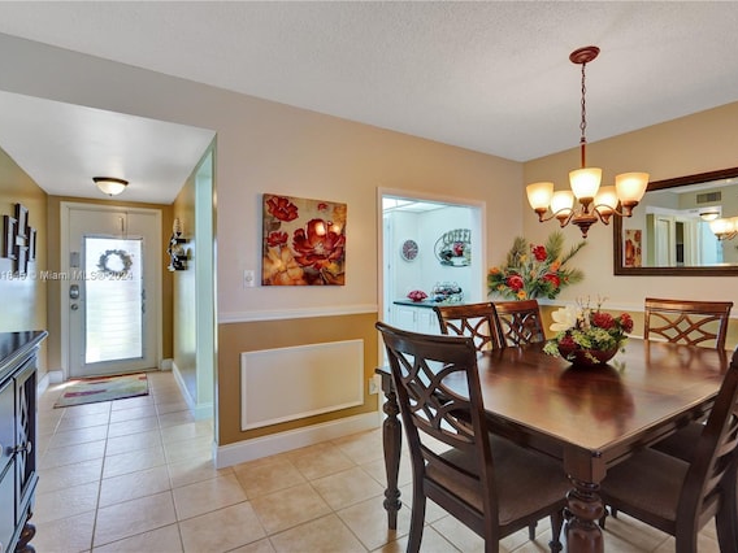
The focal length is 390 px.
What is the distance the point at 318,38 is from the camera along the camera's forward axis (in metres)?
2.03

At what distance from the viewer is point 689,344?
8.04 feet

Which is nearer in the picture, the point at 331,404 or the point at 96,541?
the point at 96,541

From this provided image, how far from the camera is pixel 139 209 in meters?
5.09

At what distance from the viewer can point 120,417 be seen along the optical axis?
3506mm

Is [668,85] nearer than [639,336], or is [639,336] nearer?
[668,85]

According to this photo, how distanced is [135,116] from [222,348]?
59.6 inches

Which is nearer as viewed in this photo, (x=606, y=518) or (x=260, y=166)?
(x=606, y=518)

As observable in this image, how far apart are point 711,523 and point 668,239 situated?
209 centimetres

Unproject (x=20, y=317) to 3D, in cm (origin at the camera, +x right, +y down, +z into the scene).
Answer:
(-298, 35, 343)

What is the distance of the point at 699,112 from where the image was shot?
9.43ft

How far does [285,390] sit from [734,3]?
10.7ft

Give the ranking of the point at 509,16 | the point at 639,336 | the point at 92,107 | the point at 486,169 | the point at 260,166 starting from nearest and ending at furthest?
the point at 509,16 < the point at 92,107 < the point at 260,166 < the point at 639,336 < the point at 486,169

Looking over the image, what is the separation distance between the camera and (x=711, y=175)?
282 cm

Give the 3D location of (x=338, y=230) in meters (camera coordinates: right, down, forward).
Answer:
(-0.23, -0.36, 3.00)

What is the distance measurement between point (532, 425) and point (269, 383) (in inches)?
77.9

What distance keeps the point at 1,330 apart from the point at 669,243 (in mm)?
5169

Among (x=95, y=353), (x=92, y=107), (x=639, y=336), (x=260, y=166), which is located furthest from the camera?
(x=95, y=353)

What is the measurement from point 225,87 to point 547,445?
2.70 meters

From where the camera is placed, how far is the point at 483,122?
3124mm

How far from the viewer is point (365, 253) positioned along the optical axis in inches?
125

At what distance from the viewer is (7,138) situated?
276cm

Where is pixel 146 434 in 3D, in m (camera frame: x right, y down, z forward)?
(-1.76, 1.25, 3.13)
